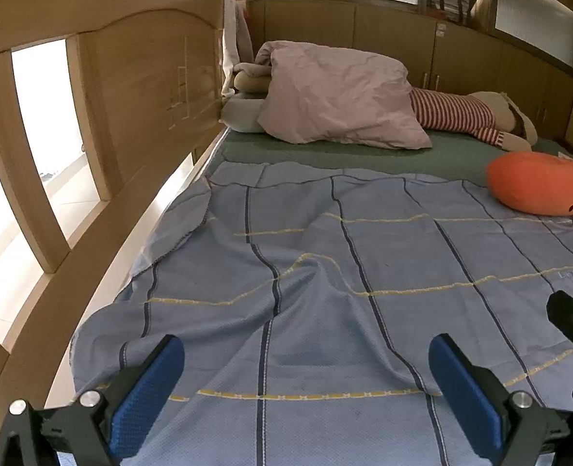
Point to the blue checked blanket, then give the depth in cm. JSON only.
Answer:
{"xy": [342, 281], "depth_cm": 28.6}

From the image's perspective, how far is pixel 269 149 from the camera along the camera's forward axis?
718mm

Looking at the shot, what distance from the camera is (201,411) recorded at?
22.8 centimetres

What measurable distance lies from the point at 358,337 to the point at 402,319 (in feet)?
0.257

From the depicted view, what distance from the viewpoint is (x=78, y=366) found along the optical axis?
0.249m

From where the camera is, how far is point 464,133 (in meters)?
0.948

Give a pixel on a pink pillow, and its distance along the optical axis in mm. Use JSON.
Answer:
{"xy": [342, 97], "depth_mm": 745}

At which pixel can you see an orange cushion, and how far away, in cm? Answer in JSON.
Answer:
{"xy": [545, 184], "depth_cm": 45.2}

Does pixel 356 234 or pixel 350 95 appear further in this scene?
pixel 350 95

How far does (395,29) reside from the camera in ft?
3.342

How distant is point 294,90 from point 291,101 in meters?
0.033

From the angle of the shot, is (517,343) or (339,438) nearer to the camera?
(339,438)

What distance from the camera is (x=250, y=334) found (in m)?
0.288

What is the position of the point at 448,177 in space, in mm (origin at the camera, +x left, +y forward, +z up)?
(-382, 628, 139)

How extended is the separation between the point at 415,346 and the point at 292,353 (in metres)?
0.134

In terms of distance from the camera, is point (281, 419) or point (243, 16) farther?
point (243, 16)

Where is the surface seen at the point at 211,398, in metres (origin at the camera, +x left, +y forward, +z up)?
(0.072, 0.240, -0.151)

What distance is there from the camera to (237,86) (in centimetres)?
87.3

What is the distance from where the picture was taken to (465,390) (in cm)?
7.0

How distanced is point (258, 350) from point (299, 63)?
2.527ft
